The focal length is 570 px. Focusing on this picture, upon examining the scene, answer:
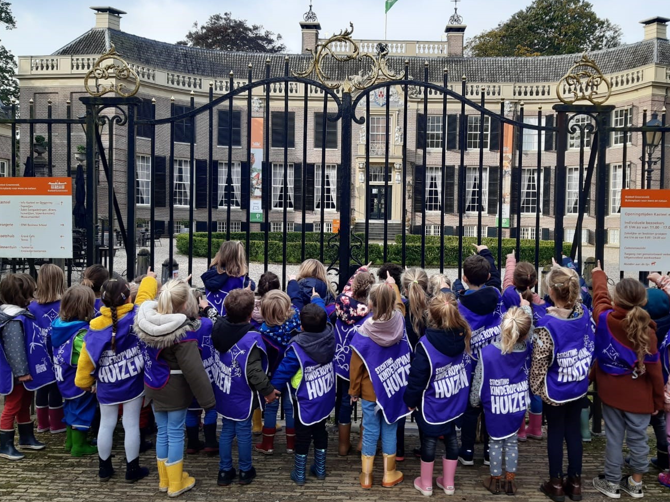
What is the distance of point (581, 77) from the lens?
4844 millimetres

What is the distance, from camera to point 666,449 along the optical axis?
13.1 feet

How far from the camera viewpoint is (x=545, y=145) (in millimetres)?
26526

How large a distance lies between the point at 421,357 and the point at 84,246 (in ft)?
29.9

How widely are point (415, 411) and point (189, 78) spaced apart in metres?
22.2

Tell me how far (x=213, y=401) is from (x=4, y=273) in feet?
32.8

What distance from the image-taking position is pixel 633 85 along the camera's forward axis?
24.8 m

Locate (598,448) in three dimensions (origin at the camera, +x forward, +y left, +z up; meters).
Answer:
(4.42, -2.09, -1.57)

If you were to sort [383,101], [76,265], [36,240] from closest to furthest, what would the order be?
[36,240], [76,265], [383,101]

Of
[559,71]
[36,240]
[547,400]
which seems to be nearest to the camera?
[547,400]

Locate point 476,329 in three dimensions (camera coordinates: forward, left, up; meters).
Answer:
(3.88, -0.98, -0.55)

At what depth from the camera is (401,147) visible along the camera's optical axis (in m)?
27.8

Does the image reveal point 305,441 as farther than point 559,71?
No

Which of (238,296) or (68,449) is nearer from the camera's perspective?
(238,296)

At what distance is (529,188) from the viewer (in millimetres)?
27181

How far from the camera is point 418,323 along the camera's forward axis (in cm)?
392

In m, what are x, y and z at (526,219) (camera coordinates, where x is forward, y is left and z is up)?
(27.74, -9.54, 1.59)

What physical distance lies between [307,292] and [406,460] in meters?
1.48

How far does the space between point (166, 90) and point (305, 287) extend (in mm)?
23730

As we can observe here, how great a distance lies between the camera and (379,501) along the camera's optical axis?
142 inches

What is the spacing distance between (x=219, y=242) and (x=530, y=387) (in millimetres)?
13705

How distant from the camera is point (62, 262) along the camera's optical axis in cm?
643
